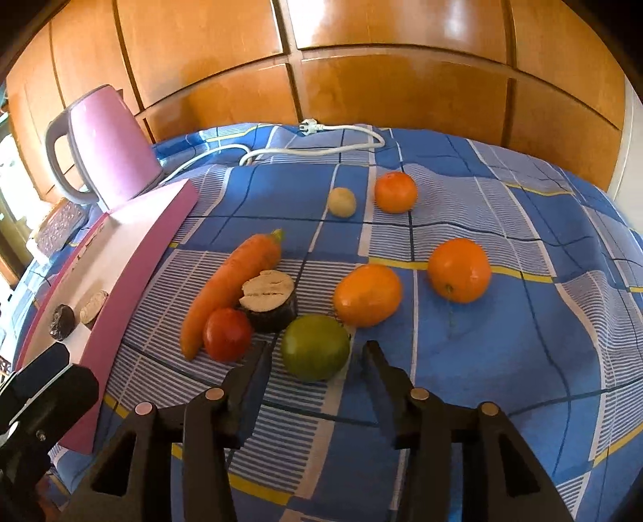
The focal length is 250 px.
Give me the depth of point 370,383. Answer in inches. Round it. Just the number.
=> 4
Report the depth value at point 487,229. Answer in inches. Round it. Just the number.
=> 7
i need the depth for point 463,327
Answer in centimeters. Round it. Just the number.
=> 13
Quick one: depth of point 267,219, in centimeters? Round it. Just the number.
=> 22
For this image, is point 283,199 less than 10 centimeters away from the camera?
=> nope
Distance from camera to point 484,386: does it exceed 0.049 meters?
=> yep
